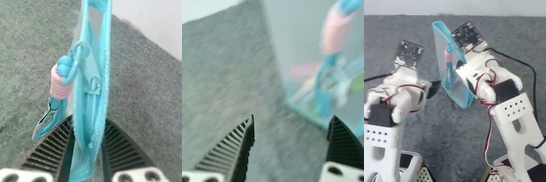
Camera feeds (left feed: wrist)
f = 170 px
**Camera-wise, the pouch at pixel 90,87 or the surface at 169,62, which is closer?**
the pouch at pixel 90,87

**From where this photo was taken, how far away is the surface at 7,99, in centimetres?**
28.5 centimetres or so.

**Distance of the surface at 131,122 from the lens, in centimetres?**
It's about 30.6 centimetres away.

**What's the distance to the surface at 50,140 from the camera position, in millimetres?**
It's 102 millimetres away.

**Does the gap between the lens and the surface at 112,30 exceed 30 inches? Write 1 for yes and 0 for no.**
0

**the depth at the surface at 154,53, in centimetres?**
38.7 centimetres.

